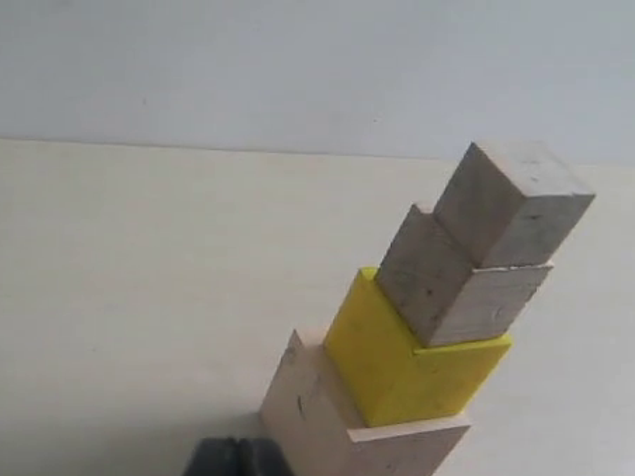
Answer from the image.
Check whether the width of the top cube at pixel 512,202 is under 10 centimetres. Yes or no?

Yes.

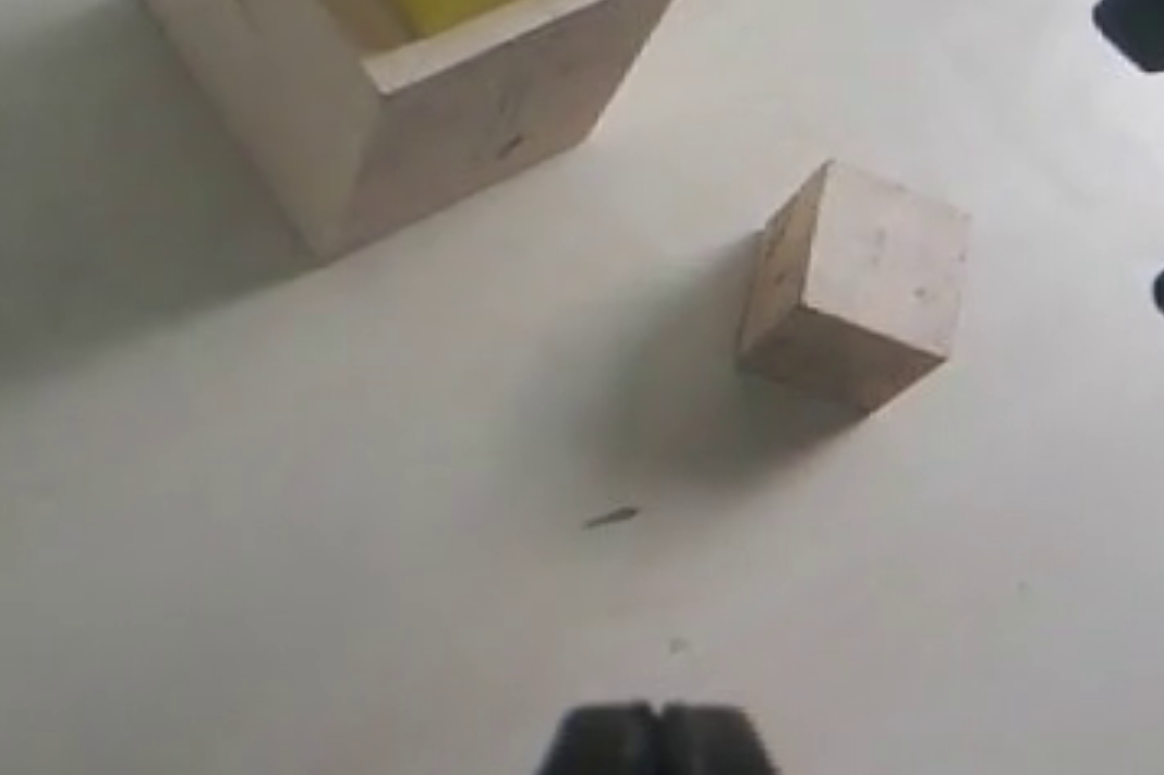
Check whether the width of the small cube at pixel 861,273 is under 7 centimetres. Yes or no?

Yes.

